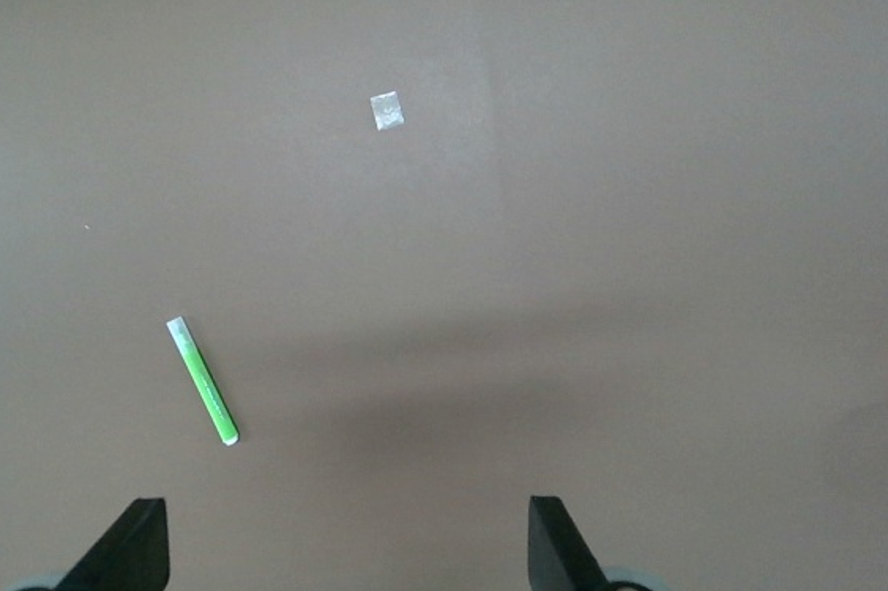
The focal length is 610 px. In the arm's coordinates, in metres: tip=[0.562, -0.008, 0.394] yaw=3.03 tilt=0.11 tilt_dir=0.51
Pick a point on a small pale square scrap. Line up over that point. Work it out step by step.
Small pale square scrap: at (384, 109)
Going straight down, the gripper lands at: (415, 281)
Offset right in the image ≈ -0.024 m
Offset up in the image ≈ 0.153 m
Image right, in the arm's axes = (cos(yaw), sin(yaw)) = (cos(3.03), sin(3.03)) = (-0.994, 0.111)
Image up, in the arm's axes = (-sin(yaw), cos(yaw)) = (-0.111, -0.994)
Move = offset right × image right + offset up × image up = -0.024 × (-0.994, 0.111) + 0.153 × (-0.111, -0.994) = (0.007, -0.155) m
Goal = tip + move = (0.562, -0.008) + (0.007, -0.155) = (0.569, -0.163) m
Distance to move = √(0.007² + (-0.155)²) = 0.155 m
Lined up before the move (within 0.02 m)? 0.155 ≥ 0.02, so no
